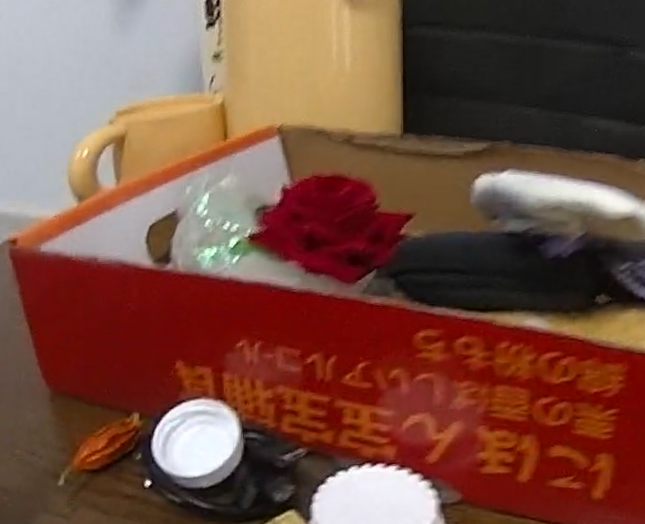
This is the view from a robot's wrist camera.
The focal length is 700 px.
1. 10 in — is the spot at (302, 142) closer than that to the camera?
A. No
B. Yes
A
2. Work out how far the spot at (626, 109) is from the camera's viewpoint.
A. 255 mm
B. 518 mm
B
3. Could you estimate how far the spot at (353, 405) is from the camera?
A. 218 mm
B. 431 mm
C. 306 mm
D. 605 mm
A
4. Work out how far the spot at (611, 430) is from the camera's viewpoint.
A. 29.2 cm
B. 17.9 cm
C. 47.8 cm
B
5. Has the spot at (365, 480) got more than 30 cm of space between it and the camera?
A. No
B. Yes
A
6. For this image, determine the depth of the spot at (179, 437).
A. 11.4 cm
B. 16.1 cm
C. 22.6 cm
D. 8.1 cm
C
